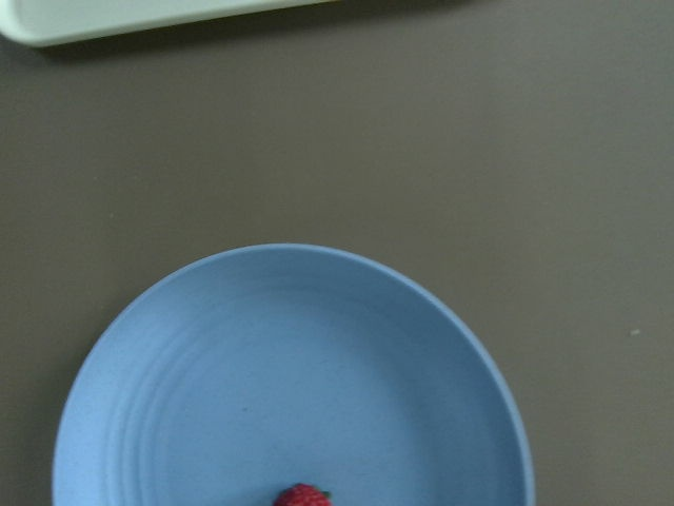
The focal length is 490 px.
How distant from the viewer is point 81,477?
235mm

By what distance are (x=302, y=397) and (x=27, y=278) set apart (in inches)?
6.59

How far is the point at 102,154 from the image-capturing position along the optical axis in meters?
0.267

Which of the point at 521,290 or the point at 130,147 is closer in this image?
the point at 521,290

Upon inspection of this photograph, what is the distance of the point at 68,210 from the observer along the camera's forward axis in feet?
0.880

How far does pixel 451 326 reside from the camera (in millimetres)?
221

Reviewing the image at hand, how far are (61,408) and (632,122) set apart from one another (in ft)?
1.068

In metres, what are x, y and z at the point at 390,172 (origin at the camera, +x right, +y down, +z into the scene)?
(0.026, -0.040, 0.245)

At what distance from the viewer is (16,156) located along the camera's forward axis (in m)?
0.274

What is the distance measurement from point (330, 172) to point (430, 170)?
0.165 feet

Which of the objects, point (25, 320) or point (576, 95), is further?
point (25, 320)

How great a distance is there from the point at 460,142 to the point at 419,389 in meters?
0.122

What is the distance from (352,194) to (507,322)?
0.098m

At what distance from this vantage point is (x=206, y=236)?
0.256 m

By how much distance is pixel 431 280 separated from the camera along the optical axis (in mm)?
239

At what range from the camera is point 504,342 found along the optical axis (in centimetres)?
23.3

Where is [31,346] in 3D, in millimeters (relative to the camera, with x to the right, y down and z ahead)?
(-169, 52, 268)

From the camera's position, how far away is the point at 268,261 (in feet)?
0.750

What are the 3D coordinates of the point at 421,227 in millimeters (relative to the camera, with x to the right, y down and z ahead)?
(41, -12, 241)

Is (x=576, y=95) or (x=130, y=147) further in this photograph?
(x=130, y=147)

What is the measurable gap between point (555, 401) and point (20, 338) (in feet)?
0.924
